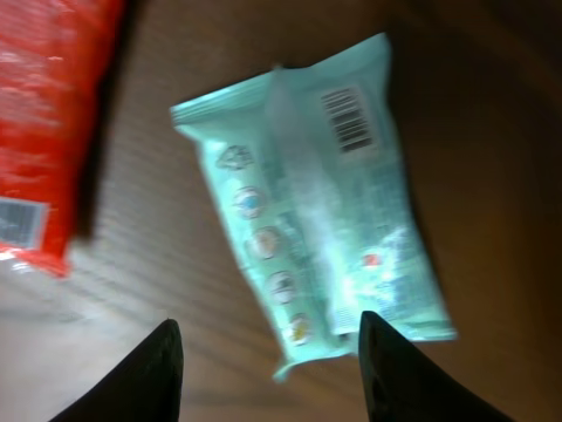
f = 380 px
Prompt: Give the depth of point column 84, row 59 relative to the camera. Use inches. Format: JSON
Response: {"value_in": 4.7}

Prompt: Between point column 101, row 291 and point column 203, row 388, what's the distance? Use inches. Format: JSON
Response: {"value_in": 2.7}

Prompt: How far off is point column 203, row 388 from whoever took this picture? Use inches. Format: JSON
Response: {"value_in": 7.2}

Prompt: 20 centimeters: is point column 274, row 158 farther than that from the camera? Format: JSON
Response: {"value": false}

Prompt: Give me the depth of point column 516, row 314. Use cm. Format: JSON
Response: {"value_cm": 20.5}

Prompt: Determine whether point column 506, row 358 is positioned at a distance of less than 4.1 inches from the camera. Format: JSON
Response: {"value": false}

